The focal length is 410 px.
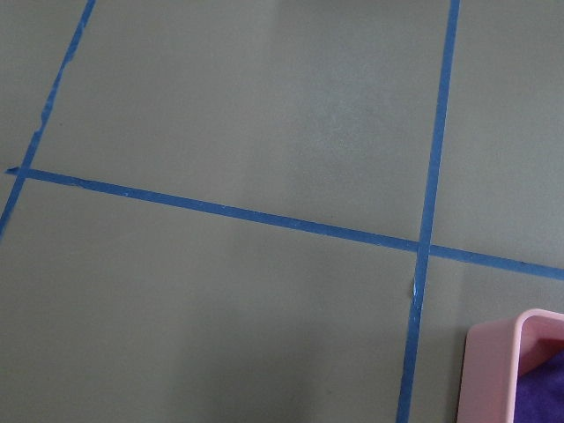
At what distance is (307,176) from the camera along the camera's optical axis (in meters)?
0.40

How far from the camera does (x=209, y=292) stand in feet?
1.23

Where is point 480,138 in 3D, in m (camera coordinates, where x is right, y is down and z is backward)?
(0.194, -0.070, -0.401)

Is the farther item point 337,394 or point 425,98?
point 425,98

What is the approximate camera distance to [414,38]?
43.4 cm

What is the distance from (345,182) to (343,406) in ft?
0.66

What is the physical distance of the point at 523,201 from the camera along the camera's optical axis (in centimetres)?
38.3

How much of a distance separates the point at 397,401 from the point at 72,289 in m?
0.31

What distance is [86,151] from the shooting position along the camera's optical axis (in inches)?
16.49

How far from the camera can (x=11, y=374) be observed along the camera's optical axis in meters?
0.37

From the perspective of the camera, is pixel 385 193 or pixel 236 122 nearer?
pixel 385 193

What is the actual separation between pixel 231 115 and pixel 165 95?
0.08 m

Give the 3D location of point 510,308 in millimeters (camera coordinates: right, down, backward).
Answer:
(201, 87, -359)

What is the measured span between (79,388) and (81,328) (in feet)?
0.17

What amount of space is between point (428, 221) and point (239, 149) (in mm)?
197

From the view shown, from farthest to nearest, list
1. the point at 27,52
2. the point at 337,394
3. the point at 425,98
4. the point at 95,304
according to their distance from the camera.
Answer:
the point at 27,52, the point at 425,98, the point at 95,304, the point at 337,394

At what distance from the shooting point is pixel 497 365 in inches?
10.99

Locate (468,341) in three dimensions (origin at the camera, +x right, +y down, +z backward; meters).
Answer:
(0.157, 0.111, -0.345)

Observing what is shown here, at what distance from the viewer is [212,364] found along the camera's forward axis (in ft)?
1.18

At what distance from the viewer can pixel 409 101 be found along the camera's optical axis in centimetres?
41.5

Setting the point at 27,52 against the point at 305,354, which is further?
the point at 27,52

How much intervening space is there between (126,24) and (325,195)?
29.8 cm

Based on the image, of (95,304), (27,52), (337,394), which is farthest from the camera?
(27,52)
